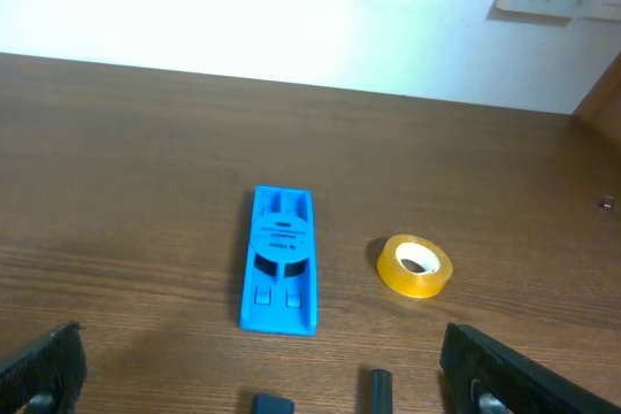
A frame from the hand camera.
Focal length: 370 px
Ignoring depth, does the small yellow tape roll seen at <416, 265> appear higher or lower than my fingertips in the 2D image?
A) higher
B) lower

A)

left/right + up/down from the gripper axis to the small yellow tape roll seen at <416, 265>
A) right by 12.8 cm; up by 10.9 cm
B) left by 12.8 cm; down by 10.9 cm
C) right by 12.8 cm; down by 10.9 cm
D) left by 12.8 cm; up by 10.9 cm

C)

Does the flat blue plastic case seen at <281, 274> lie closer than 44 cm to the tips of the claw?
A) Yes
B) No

A)

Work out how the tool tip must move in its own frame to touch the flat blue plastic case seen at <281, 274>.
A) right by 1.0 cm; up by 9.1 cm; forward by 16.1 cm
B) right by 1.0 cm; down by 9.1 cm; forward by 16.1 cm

B)

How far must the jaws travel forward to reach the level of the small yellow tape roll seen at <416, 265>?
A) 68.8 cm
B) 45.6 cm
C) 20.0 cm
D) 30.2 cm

C)

